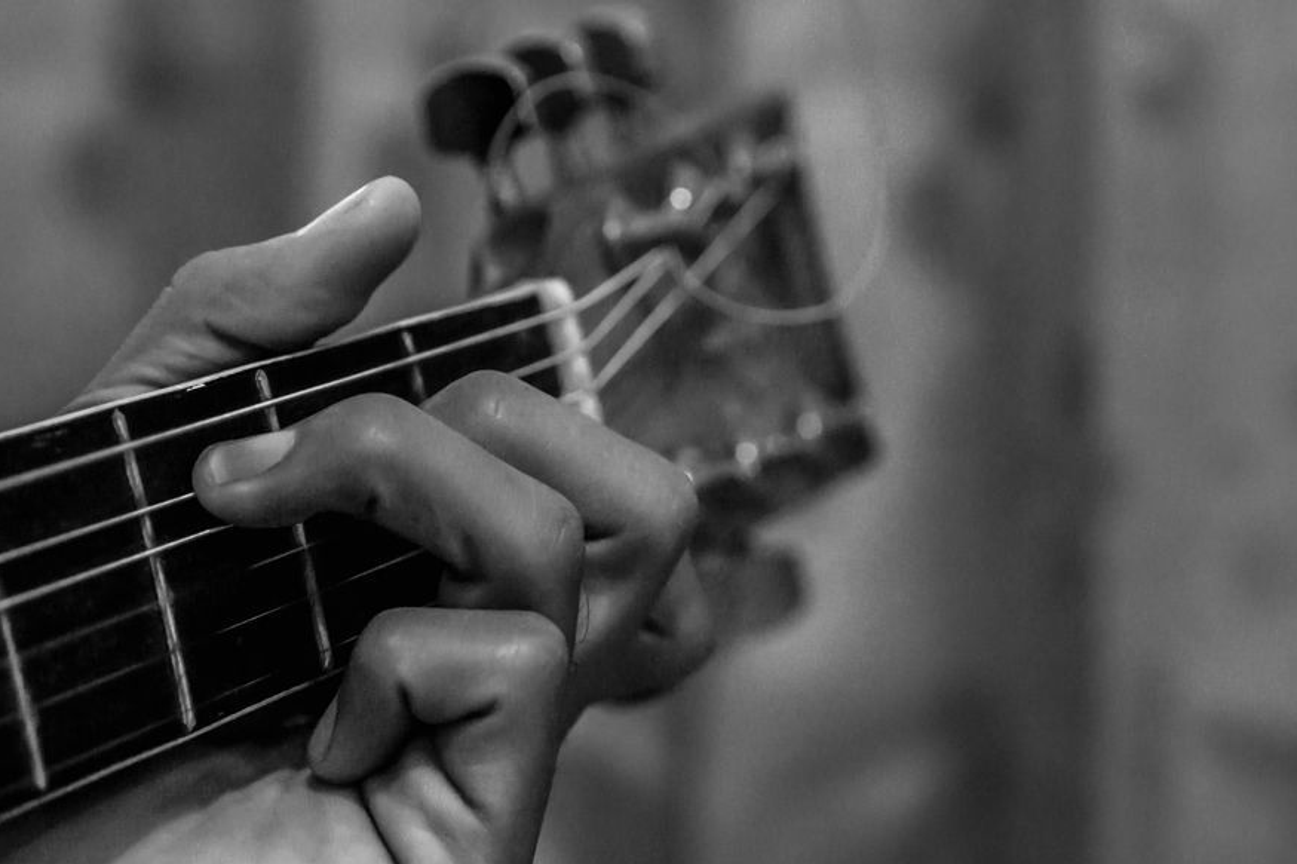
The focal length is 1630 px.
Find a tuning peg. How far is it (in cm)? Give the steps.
Pixel: (478, 118)
Edge pixels: (459, 61), (506, 204)
Size in pixels = √((506 − 459)² + (204 − 61)²) = 151 px
Real size ≈ 2.7 cm
Depth = focal length × real size / size in pixels = 1630 × 2.7 / 151 = 29.1 cm
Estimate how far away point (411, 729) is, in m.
0.247
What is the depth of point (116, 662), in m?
0.225
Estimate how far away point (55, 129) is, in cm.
40.2
